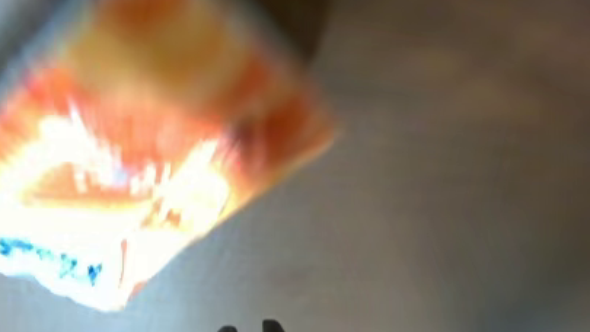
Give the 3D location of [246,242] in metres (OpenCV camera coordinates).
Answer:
(-0.015, 0.024, 0.146)

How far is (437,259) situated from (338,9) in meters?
0.10

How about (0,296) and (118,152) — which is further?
(0,296)

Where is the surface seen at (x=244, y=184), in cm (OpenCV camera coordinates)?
(-1.1, 0.4, 10.1)

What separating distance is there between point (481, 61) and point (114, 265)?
103 mm

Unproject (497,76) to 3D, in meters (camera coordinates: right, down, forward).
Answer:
(0.052, -0.023, 0.131)

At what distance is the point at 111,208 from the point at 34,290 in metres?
0.07

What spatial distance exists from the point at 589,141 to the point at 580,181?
0.65 inches

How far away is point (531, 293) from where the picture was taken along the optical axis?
19.9 cm

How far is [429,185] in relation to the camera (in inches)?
5.88

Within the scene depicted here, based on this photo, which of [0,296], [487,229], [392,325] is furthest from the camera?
[392,325]

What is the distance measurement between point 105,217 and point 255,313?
90 mm

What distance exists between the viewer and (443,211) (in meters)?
0.16

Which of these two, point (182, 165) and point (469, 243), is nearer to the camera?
point (182, 165)

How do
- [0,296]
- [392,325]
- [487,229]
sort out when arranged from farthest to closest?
1. [392,325]
2. [487,229]
3. [0,296]

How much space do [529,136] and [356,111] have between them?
56 mm

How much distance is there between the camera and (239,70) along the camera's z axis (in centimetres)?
9.0

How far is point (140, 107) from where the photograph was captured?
83mm

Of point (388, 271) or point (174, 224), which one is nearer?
point (174, 224)

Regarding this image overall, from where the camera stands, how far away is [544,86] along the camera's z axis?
0.448 feet

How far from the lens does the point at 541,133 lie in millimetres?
146

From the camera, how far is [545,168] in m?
0.16

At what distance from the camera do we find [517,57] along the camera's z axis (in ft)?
0.42
